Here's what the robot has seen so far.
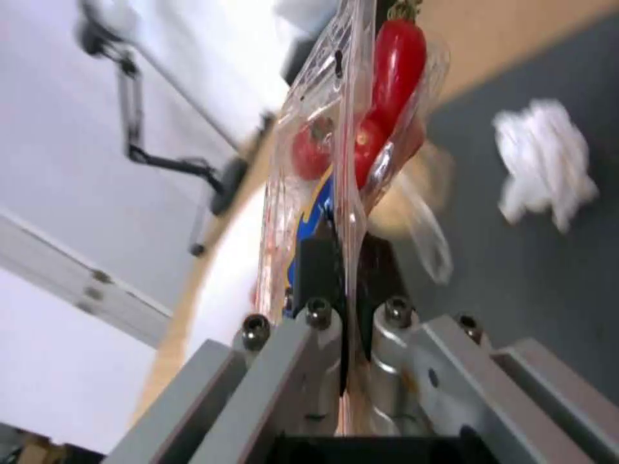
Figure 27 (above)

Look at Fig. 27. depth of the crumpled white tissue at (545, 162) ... 25.5 cm.
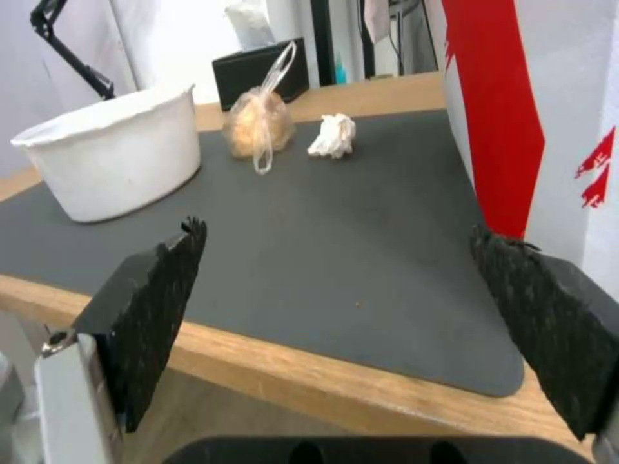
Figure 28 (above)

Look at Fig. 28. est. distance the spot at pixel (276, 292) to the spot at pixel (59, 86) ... 127.8 cm.
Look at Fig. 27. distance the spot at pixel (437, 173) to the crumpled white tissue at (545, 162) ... 8.9 cm.
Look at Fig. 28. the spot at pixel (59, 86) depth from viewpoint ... 109.6 cm.
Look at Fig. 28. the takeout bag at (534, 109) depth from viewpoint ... 13.7 cm.
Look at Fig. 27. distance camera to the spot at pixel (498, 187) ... 31.5 cm.
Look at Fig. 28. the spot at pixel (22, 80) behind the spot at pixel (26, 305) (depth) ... 67.2 cm.
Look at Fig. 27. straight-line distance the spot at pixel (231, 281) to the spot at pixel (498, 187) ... 35.2 cm.
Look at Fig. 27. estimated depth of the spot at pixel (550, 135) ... 25.5 cm.
